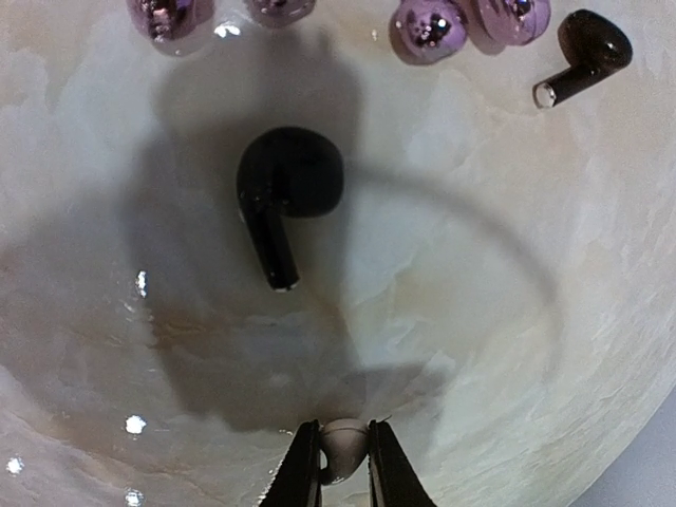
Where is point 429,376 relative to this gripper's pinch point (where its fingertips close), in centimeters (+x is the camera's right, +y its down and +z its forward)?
(2.5, -1.6, 0.7)

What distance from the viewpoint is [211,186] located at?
0.206 feet

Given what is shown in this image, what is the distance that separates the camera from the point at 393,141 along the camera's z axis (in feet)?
0.223

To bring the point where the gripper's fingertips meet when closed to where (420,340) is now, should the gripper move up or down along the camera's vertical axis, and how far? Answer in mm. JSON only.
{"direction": "up", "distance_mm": 29}

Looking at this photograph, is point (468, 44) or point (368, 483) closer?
point (468, 44)

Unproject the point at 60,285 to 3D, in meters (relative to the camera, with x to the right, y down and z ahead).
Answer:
(-0.060, 0.007, 0.061)

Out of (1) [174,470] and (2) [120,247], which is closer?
(2) [120,247]

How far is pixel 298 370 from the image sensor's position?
0.086 meters

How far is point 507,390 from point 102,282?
13.2cm

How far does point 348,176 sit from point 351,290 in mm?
26

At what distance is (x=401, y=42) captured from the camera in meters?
0.060

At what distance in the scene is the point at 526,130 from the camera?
2.94 inches

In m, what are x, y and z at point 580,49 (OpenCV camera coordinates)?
(0.058, -0.049, 0.064)

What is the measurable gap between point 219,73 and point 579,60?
0.274 feet

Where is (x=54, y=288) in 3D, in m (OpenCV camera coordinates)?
(-0.062, 0.008, 0.061)

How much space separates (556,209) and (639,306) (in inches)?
3.95

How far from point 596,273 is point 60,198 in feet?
0.506

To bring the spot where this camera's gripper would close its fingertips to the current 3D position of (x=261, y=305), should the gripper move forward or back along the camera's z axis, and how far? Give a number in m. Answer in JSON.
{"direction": "back", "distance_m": 0.017}

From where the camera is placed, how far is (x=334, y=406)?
9.5cm

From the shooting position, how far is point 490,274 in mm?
90

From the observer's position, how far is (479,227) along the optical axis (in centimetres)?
8.2

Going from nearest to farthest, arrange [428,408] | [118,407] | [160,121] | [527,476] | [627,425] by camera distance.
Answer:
[160,121]
[118,407]
[428,408]
[527,476]
[627,425]

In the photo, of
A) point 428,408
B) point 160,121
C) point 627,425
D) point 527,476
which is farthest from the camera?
point 627,425

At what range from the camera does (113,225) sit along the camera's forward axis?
60 millimetres

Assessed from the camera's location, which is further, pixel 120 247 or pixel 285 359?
pixel 285 359

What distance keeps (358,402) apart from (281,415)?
0.022 metres

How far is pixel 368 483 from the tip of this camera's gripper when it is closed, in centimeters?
4.8
